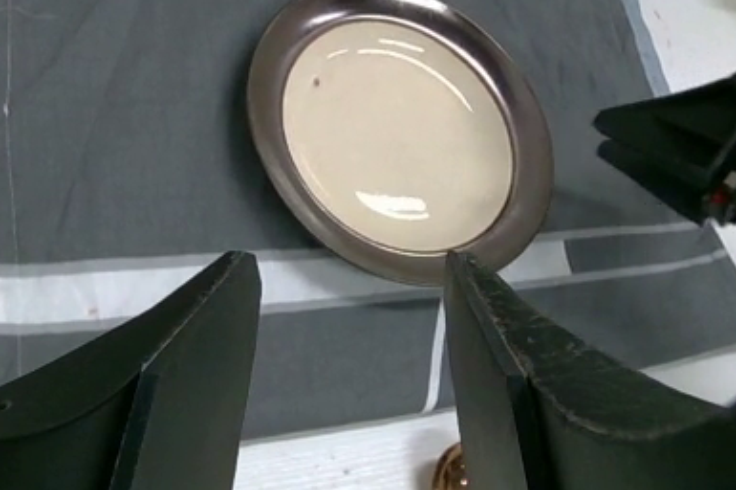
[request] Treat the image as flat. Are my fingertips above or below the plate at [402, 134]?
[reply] Below
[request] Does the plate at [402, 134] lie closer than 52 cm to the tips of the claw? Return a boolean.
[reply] True
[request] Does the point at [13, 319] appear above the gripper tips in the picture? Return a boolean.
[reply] False
